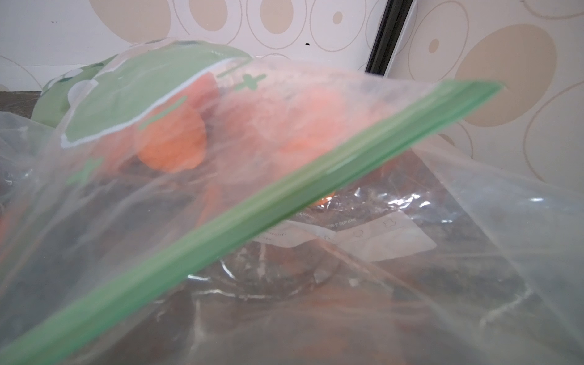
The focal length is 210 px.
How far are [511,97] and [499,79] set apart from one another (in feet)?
0.09

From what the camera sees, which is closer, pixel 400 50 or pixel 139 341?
pixel 139 341

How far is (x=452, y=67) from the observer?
30.8cm

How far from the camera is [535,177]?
229 millimetres

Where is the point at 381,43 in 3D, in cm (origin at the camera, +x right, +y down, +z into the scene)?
(17.5, -25.3, 40.4)

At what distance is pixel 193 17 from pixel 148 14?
0.215 feet

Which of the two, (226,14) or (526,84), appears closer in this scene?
(526,84)

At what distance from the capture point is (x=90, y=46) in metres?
0.33

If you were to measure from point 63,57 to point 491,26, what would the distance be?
620mm

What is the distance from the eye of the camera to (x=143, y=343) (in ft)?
0.22

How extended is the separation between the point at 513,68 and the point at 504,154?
94mm

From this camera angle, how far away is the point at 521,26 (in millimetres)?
231

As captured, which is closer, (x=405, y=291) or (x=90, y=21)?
(x=405, y=291)

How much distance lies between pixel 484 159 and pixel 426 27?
0.23 m

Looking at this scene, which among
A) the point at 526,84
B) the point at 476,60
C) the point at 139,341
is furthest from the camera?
the point at 476,60

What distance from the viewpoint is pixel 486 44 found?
264mm

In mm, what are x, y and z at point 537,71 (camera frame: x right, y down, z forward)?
(263, -111, 221)

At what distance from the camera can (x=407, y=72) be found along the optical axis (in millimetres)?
388

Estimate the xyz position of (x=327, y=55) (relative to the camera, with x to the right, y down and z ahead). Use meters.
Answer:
(0.071, -0.238, 0.415)

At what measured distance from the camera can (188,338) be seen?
0.14 m

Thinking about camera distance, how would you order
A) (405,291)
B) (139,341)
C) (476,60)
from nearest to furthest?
(139,341), (405,291), (476,60)

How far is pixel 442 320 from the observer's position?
0.532 ft

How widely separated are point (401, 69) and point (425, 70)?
59 mm
